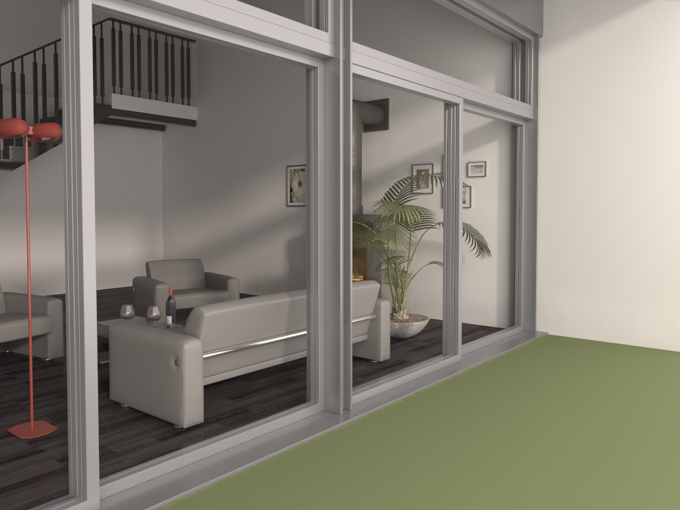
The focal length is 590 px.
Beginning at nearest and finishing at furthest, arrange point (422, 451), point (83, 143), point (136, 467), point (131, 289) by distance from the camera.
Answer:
point (83, 143)
point (136, 467)
point (422, 451)
point (131, 289)

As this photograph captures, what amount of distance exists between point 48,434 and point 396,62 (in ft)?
10.5

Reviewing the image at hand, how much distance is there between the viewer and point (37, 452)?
10.3 ft

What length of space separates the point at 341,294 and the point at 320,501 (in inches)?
51.6

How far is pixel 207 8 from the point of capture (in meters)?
2.85

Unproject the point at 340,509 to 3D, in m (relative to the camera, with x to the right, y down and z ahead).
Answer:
(0.00, 1.19, 2.53)

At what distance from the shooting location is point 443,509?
254cm

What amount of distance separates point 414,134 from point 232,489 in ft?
16.9

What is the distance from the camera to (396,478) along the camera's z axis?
2826 millimetres

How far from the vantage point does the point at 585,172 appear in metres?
5.83

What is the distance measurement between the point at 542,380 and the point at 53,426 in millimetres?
3379

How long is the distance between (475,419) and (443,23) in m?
4.78

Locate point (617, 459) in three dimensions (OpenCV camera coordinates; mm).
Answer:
(1434, 1174, 3036)

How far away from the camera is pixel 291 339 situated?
4190 mm

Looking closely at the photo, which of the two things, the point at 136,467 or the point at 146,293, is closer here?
the point at 136,467

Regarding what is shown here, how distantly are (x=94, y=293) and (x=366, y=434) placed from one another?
1.75 meters

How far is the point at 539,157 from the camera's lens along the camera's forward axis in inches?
241

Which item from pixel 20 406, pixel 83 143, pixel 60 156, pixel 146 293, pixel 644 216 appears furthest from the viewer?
pixel 60 156

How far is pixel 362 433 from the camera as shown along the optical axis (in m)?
3.40

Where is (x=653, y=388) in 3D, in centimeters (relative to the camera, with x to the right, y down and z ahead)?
(227, 113, 426)

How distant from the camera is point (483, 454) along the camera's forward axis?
10.2ft

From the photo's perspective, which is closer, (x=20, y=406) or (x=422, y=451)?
(x=422, y=451)

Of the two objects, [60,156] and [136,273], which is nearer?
[60,156]
